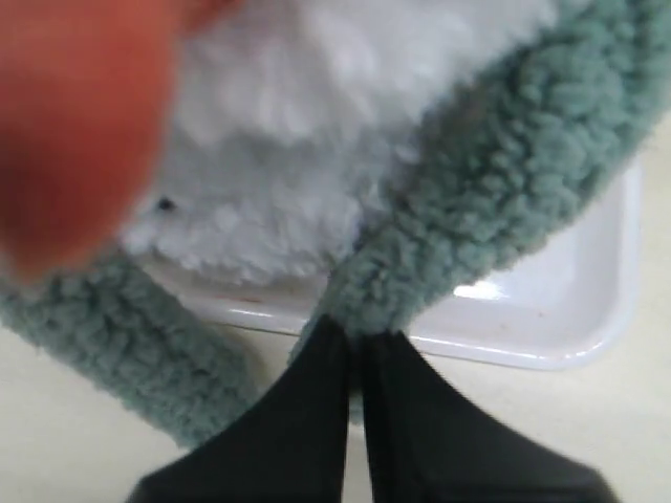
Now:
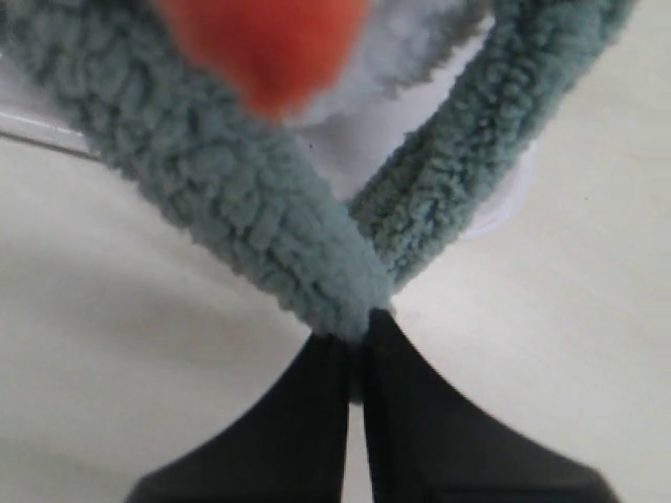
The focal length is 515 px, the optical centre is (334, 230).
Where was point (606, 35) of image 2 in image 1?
moved
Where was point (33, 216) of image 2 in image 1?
hidden
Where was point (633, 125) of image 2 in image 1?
out of view
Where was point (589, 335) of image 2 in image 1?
out of view
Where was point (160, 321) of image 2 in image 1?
out of view
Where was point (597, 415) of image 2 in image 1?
out of view
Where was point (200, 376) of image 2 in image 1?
out of view
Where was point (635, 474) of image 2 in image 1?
out of view
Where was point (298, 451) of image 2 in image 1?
on the gripper
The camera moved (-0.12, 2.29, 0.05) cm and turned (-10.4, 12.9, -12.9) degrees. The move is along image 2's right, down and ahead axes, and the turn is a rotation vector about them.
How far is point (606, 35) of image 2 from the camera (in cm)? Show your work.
Same point in image 1: it moved, so can't triangulate
Depth: about 9.8 cm
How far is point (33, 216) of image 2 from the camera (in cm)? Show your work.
Same point in image 1: hidden, so can't triangulate
Depth: about 16.4 cm
